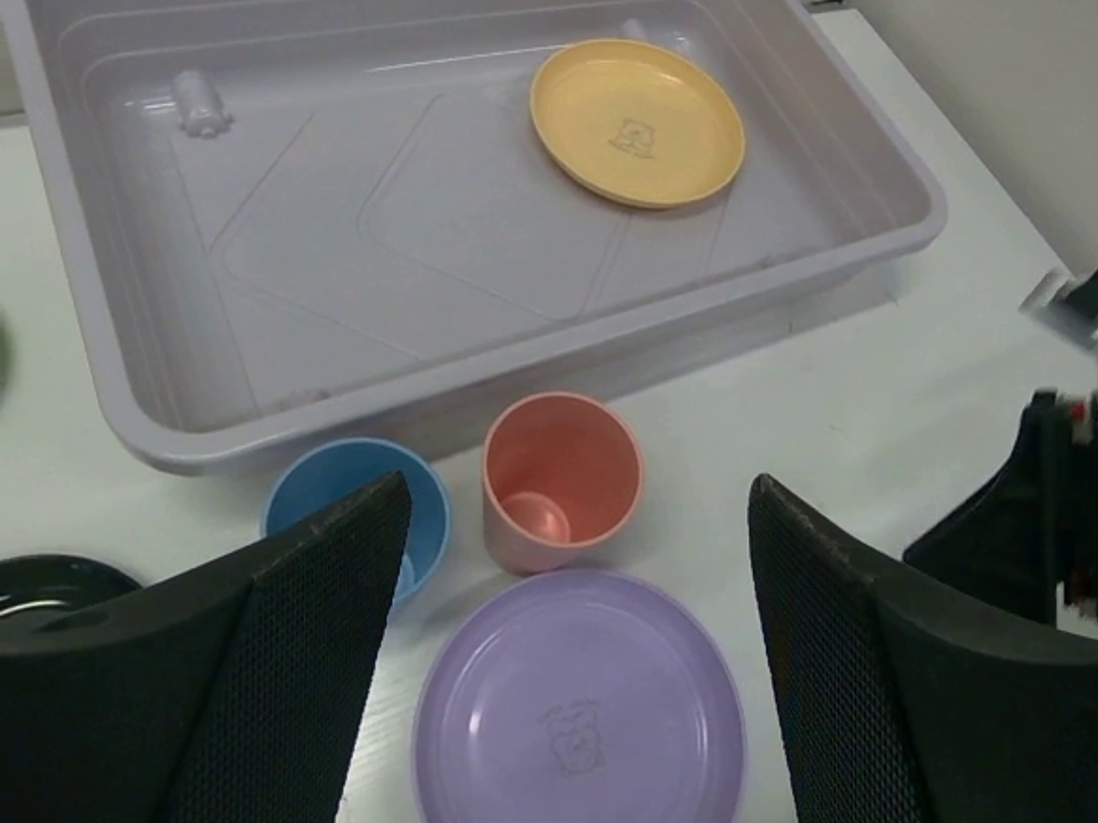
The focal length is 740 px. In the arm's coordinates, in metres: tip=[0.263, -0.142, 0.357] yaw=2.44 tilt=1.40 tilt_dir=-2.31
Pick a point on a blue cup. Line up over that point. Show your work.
Blue cup: pixel (346, 465)
Spot straight below the gripper: (455, 702)
Offset right in the picture: about -0.072 m
Offset up in the picture: about 0.096 m
Picture right, in the arm's axes = (cos(yaw), sin(yaw)) = (cos(2.44), sin(2.44)) = (-0.764, 0.645)
Picture up, in the arm's axes = (-sin(yaw), cos(yaw)) = (-0.645, -0.764)
Move = offset right * picture right + offset up * picture up = -0.072 * (-0.764, 0.645) + 0.096 * (-0.645, -0.764) = (-0.007, -0.120) m
Target = tip + move = (0.263, -0.142) + (-0.007, -0.120) = (0.256, -0.262) m
Distance to move = sqrt((-0.007)^2 + (-0.120)^2) = 0.120 m
Lined up before moving (within 0.02 m)? 0.120 >= 0.02, so no
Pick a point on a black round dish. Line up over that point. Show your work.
Black round dish: pixel (44, 587)
Spot straight below the gripper: (455, 702)
Offset right in the picture: about -0.230 m
Offset up in the picture: about 0.047 m
Picture right, in the arm's axes = (cos(yaw), sin(yaw)) = (cos(2.44), sin(2.44)) = (-0.764, 0.645)
Picture up, in the arm's axes = (-sin(yaw), cos(yaw)) = (-0.645, -0.764)
Move = offset right * picture right + offset up * picture up = -0.230 * (-0.764, 0.645) + 0.047 * (-0.645, -0.764) = (0.145, -0.184) m
Target = tip + move = (0.263, -0.142) + (0.145, -0.184) = (0.408, -0.326) m
Distance to move = sqrt(0.145^2 + (-0.184)^2) = 0.234 m
Lined up before moving (within 0.02 m)? 0.234 >= 0.02, so no
